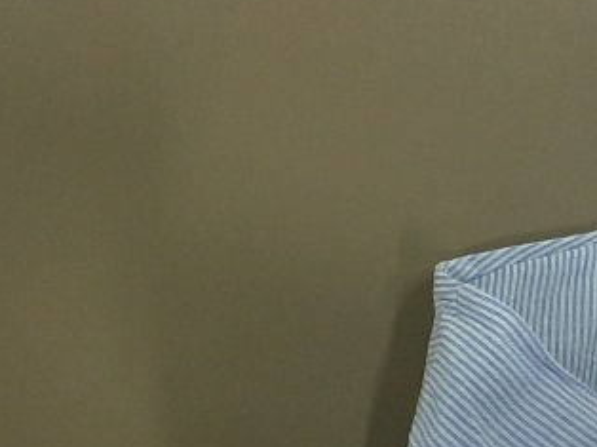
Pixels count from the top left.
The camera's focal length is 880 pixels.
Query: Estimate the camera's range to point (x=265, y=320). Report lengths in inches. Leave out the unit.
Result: 11.4
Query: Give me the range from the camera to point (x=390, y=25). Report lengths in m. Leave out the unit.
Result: 0.309
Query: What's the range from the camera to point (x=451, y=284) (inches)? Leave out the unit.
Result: 10.9
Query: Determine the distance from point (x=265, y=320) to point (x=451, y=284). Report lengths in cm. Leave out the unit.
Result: 6.1
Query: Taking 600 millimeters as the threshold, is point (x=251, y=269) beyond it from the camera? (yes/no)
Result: no
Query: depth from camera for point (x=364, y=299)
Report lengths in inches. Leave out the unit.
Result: 11.5
